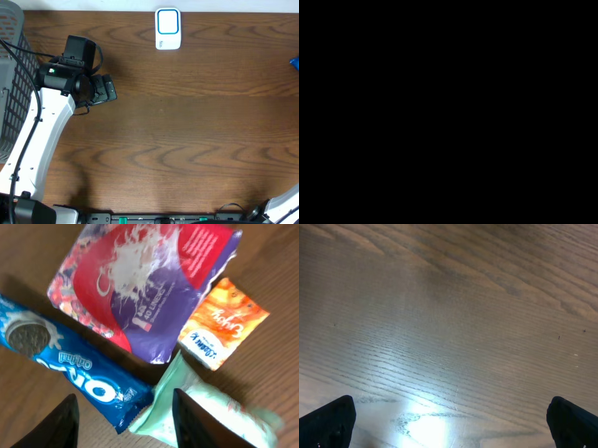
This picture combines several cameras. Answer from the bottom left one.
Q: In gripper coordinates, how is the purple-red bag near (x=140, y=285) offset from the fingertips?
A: Estimate: 17 mm to the right, 39 mm up and 96 mm forward.
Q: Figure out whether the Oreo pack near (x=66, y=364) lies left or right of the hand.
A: Left.
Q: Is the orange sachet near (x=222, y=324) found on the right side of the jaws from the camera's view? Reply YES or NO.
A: YES
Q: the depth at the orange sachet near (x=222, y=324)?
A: Roughly 186 mm.
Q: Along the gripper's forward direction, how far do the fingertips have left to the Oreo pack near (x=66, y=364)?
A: Something like 86 mm.
